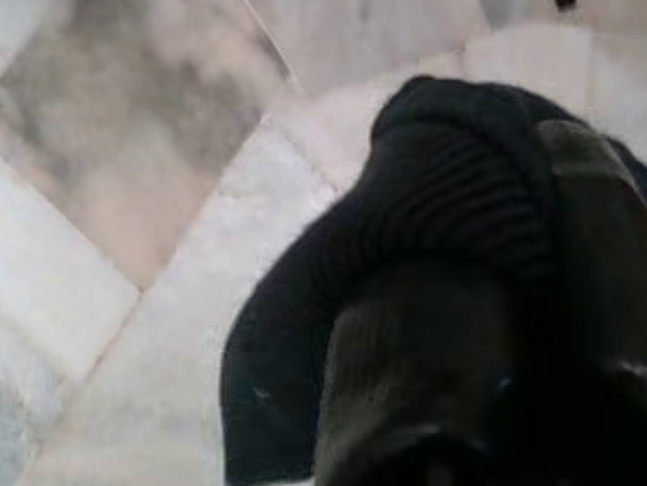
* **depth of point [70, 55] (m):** 0.81
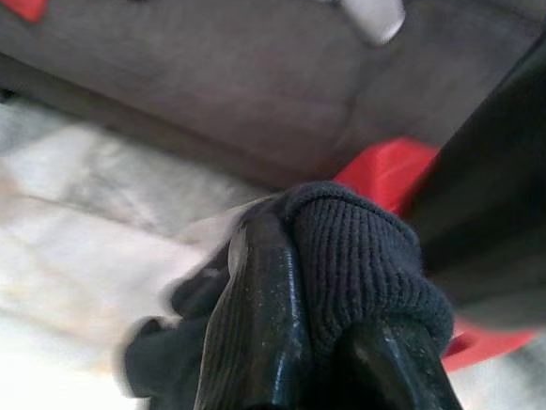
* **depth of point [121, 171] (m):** 0.88
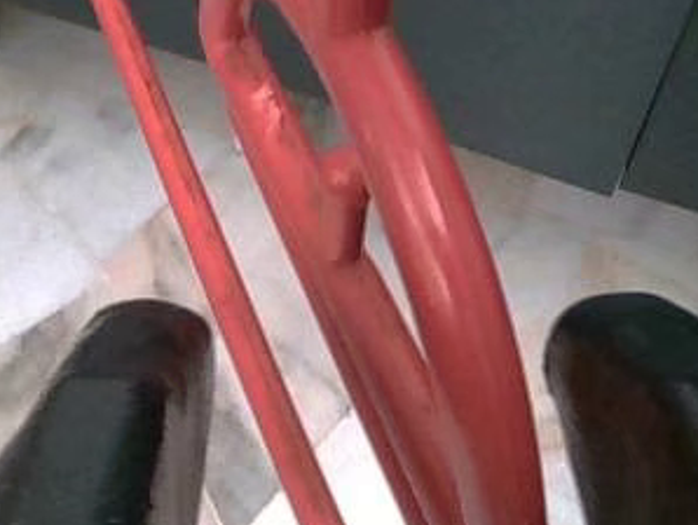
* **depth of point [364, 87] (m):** 0.08
